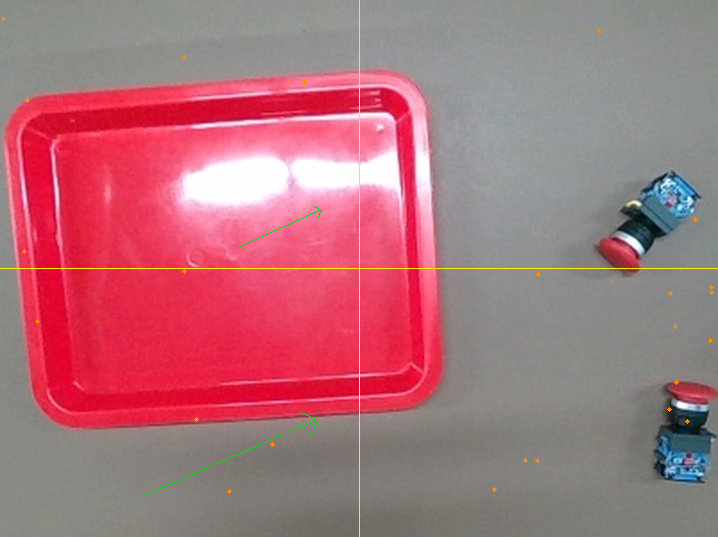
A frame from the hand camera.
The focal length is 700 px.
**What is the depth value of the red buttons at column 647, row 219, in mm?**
538 millimeters

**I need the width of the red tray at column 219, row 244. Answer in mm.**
331 millimeters

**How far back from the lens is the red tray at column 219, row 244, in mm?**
569 millimeters

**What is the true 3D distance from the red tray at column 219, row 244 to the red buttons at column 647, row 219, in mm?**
341 millimeters

